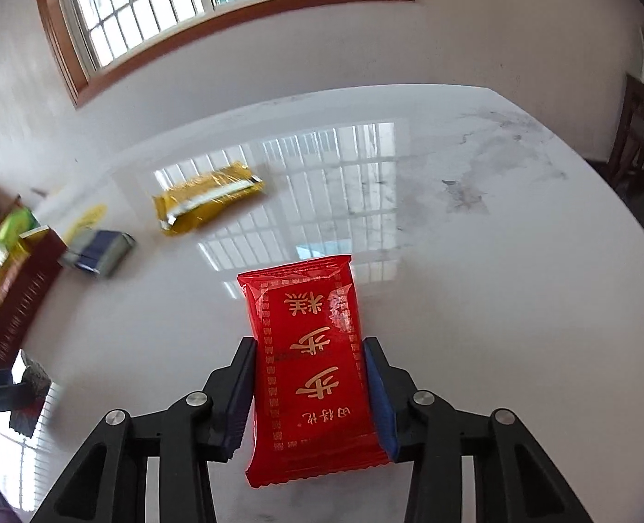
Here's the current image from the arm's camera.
Input: For my depth test, please say which of the surface at (326,347) and the surface at (352,63) is the farther object.
Output: surface at (352,63)
Input: For my depth test, please say which of the surface at (253,193) and the surface at (302,326) is the farther object.
Output: surface at (253,193)
Input: For my depth test, please say which of the surface at (291,155) and the surface at (129,149) is the farther object.
Output: surface at (129,149)
Input: Tell me the distance from the viewpoint to the surface at (510,109). Use m. Round it. Leave out the unit.
Output: 0.34
Input: how far between the surface at (510,109) and the surface at (291,155)
Use m. Round it. Leave out the unit.
Output: 0.37
Input: Compute the norm of the vector from the surface at (326,347) to the surface at (253,193). Use m. Round it. Leave out the unit.
Output: 0.18
